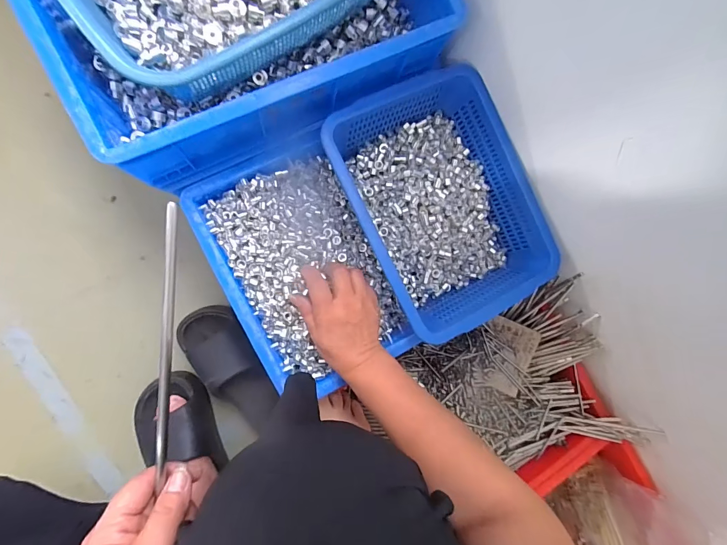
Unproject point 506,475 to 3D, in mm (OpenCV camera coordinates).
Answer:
(132, 187, 336)

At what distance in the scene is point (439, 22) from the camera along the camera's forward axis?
0.394 metres

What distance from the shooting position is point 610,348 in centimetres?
53.4

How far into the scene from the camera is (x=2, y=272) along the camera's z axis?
0.613 metres

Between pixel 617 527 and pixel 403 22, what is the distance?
879 millimetres

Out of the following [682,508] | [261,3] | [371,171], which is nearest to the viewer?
[261,3]

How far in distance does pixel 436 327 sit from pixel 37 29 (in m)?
0.500

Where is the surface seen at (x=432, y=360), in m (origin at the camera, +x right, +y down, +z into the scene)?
(0.109, 0.141, 0.581)

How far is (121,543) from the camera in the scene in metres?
0.249

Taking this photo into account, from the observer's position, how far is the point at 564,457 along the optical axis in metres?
0.593

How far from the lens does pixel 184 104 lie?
412 mm

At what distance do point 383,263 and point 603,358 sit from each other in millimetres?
390

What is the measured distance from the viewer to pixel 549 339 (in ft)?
1.840

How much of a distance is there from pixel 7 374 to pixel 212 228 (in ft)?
1.673

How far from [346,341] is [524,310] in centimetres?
31.4

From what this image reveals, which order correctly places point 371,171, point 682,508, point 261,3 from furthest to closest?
point 682,508
point 371,171
point 261,3

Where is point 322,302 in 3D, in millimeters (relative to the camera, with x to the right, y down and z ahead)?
(-48, 35, 423)

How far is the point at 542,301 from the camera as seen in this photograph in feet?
1.871

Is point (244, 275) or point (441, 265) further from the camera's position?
point (441, 265)

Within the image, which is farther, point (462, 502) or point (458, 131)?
point (458, 131)

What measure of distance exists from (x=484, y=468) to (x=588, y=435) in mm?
363

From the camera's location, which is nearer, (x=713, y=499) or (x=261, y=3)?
(x=261, y=3)

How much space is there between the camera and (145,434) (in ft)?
1.854
